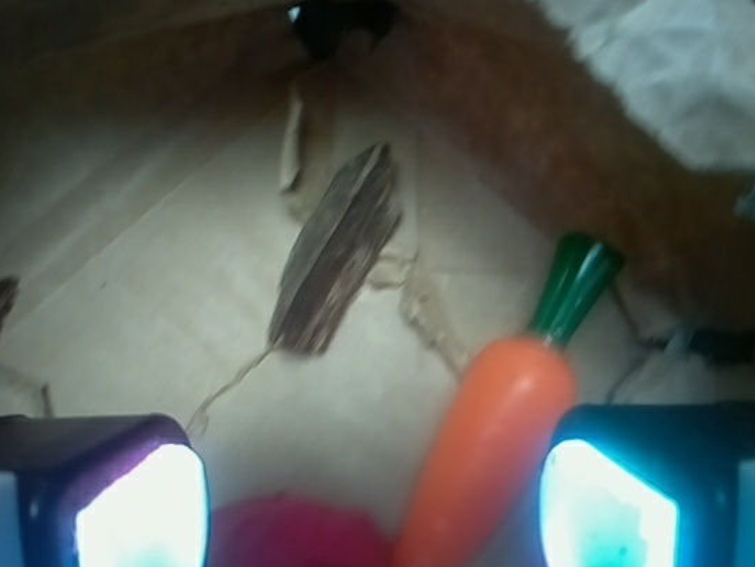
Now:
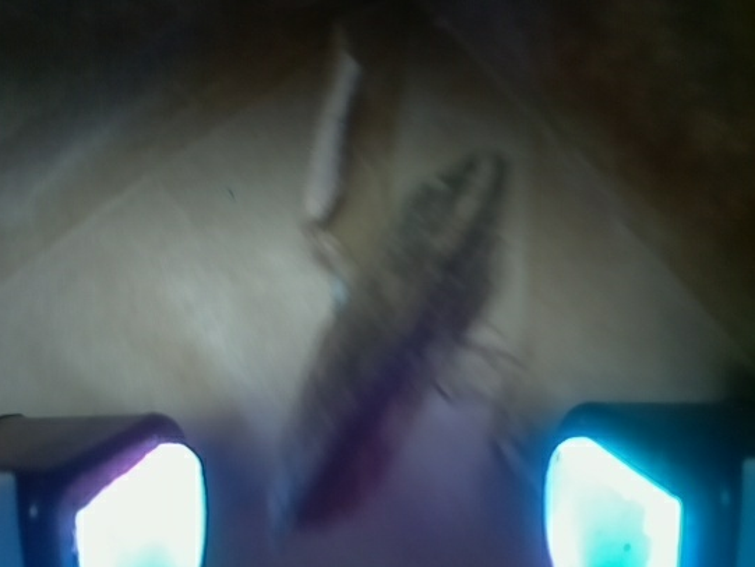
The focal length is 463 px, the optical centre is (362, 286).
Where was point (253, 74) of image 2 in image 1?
[246, 113]
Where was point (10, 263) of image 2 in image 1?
[110, 231]
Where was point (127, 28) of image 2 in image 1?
[171, 92]
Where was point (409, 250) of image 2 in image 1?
[336, 197]
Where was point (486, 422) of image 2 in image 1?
[397, 302]
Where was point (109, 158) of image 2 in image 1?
[165, 168]
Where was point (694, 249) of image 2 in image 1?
[525, 192]
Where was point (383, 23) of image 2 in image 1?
[322, 76]
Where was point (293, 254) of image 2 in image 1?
[277, 214]
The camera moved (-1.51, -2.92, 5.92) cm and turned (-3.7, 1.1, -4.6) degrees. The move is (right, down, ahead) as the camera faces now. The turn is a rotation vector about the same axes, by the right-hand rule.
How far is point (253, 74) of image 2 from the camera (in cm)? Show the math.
In image 1: (246, 113)
Lens distortion: small
Corrected for the turn = (246, 113) rotated by (3.7, -1.1, 4.6) degrees = (249, 68)
Shift in y = 68 - 74 = -6 px, too small to triangulate
Depth ≈ 9.5 cm
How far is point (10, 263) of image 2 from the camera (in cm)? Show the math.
In image 1: (110, 231)
Lens distortion: too large to triangulate
Depth ≈ 8.3 cm
